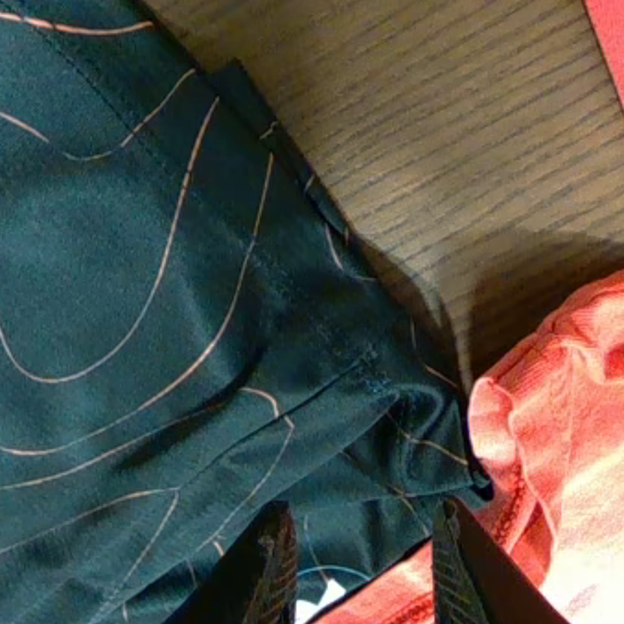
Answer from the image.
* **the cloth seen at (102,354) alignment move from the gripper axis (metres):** left 0.066; up 0.002
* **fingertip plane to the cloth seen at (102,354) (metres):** 0.062
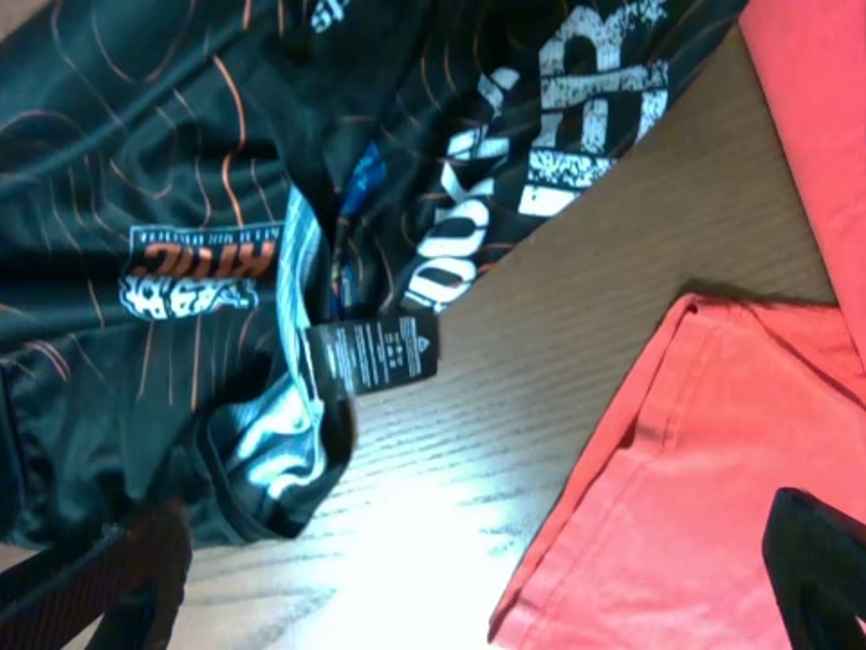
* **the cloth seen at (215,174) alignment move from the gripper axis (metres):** left 0.109; up 0.026
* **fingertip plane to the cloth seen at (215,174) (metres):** 0.175
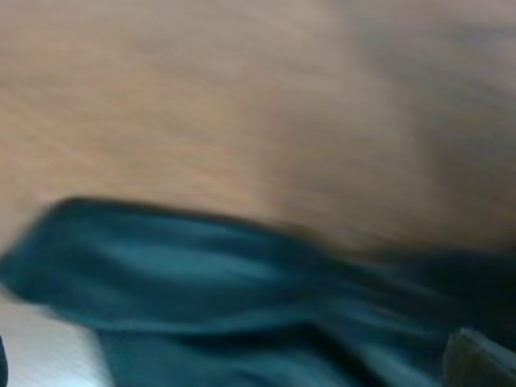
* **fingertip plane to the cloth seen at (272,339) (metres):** 0.137
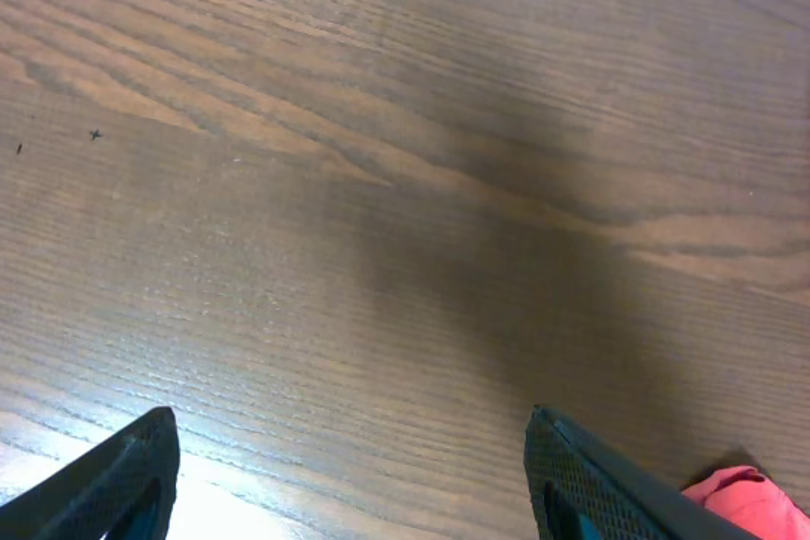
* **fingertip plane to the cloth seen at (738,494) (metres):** 0.108
